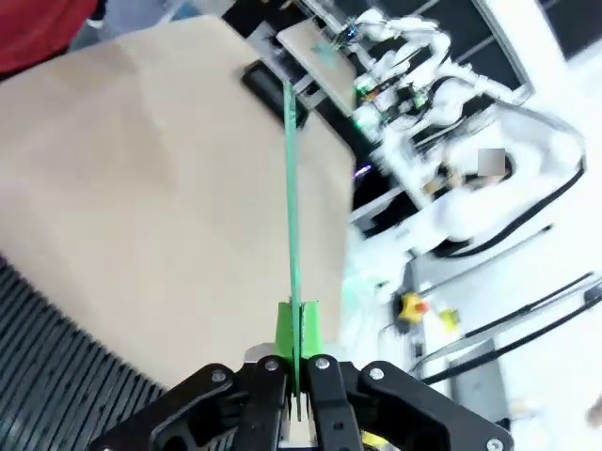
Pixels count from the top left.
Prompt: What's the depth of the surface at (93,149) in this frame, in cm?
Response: 32.8 centimetres

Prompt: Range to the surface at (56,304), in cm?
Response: 22.7 centimetres

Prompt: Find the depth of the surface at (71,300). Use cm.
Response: 24.0 centimetres

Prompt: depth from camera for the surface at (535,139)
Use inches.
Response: 28.8 inches

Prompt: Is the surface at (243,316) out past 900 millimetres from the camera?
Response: nope

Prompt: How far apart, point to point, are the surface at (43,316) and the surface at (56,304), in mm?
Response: 29 millimetres

